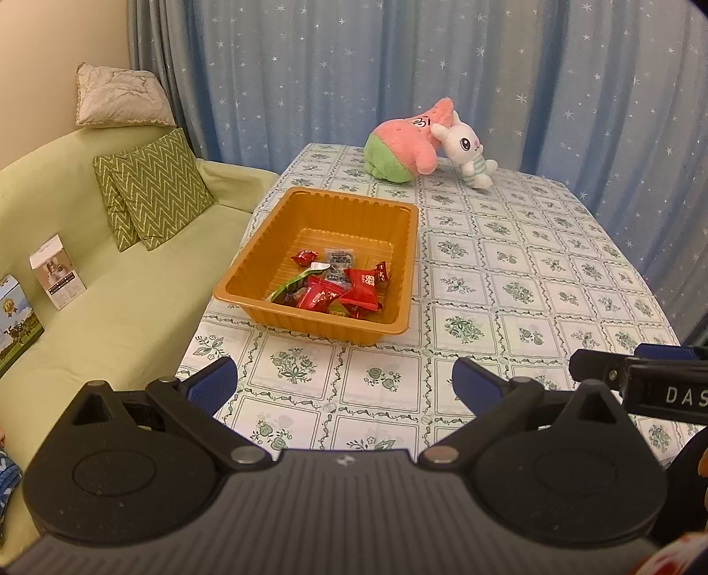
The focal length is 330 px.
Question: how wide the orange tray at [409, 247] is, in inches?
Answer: Roughly 8.6 in

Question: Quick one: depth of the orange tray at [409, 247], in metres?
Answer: Roughly 0.434 m

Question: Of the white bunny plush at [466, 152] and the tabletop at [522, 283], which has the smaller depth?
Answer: The tabletop

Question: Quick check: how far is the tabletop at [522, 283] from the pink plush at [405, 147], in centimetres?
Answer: Roughly 36.3 cm

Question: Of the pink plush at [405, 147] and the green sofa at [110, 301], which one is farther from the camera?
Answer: The green sofa

